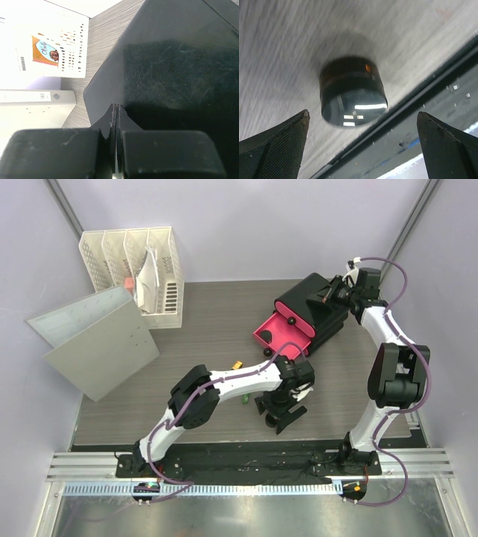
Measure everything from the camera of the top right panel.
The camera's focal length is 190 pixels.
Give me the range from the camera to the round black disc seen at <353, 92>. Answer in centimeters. About 12 cm.
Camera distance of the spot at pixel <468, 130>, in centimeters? About 27 cm.
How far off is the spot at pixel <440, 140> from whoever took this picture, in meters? About 0.10 m.
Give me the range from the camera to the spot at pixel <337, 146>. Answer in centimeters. About 25 cm.
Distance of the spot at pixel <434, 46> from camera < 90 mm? Nope.
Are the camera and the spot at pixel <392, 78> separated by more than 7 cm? Yep.
